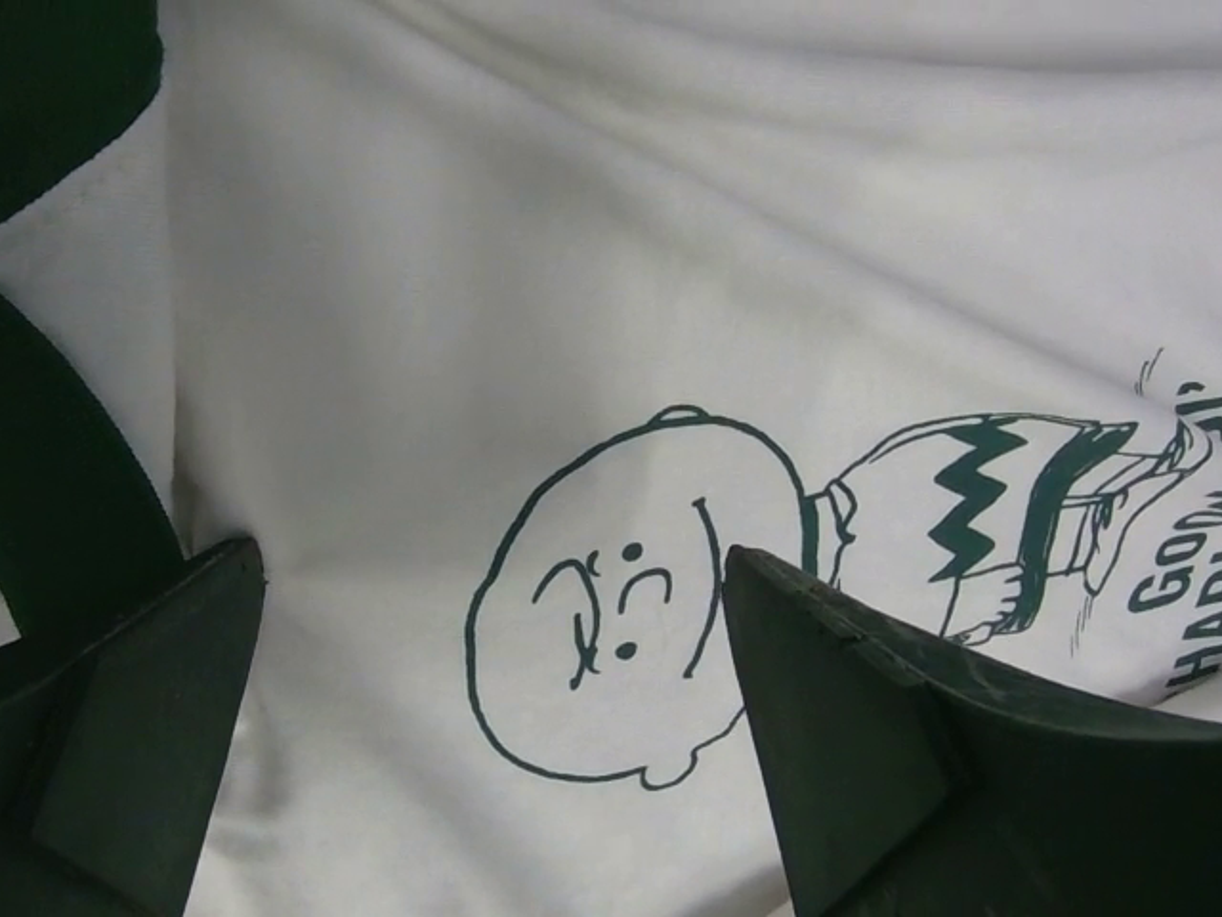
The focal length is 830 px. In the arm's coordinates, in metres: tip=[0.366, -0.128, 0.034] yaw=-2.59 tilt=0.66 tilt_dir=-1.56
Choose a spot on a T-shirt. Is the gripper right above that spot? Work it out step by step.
T-shirt: at (547, 295)
Going straight down, the gripper lands at: (453, 525)
Gap right in the image ≈ 0.018 m
Gap up in the image ≈ 0.045 m
Image right, in the arm's axes = (cos(yaw), sin(yaw)) = (cos(-2.59), sin(-2.59)) = (-0.852, -0.524)
Image up, in the arm's axes = (-sin(yaw), cos(yaw)) = (0.524, -0.852)
Move = gap right · image right + gap up · image up = 0.018 · (-0.852, -0.524) + 0.045 · (0.524, -0.852) = (0.008, -0.048) m
Target = tip + move = (0.366, -0.128) + (0.008, -0.048) = (0.374, -0.176) m
Length of the move = √(0.008² + (-0.048)²) = 0.049 m
Lined up (within 0.02 m)? 0.049 ≥ 0.02, so no
